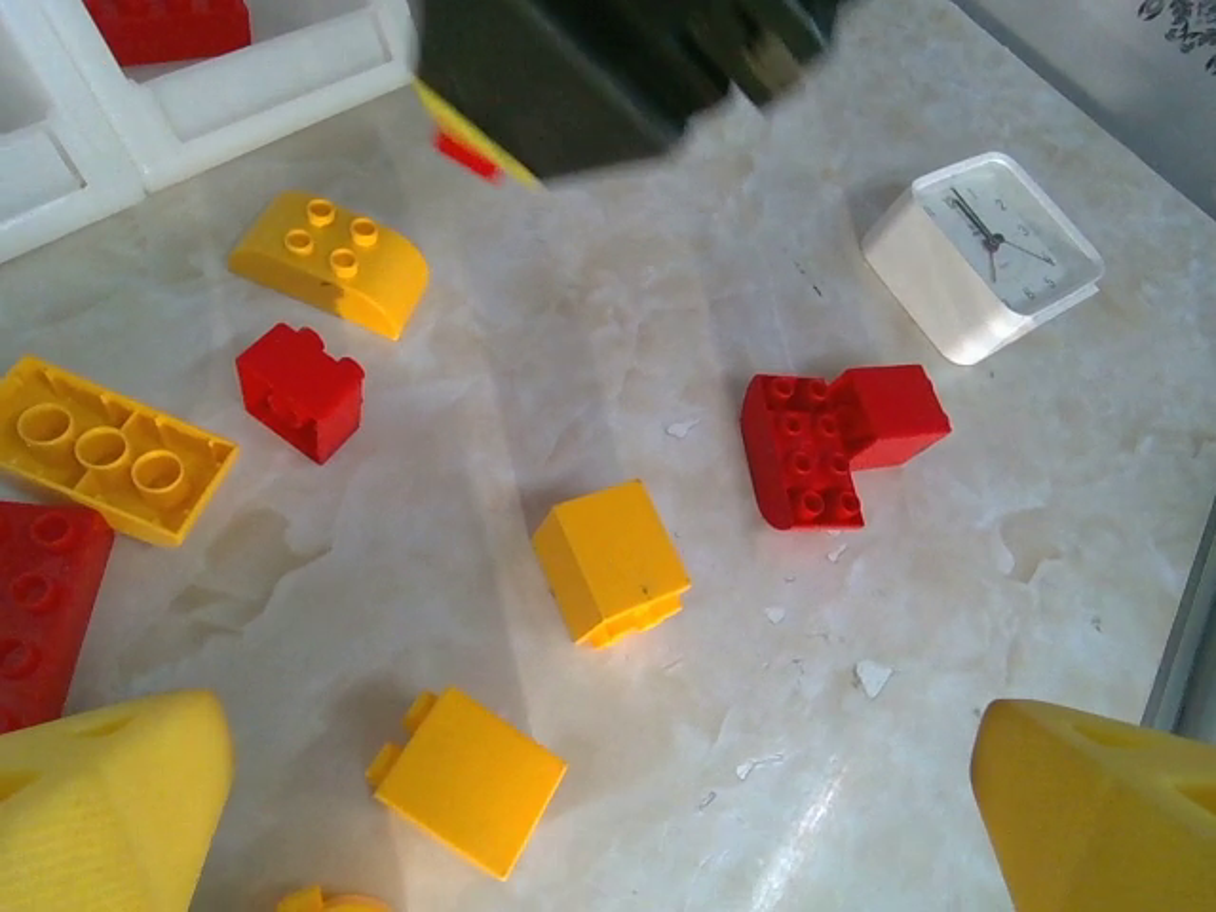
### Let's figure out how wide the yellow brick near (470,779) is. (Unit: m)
0.038 metres

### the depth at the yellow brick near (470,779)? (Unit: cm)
18.7 centimetres

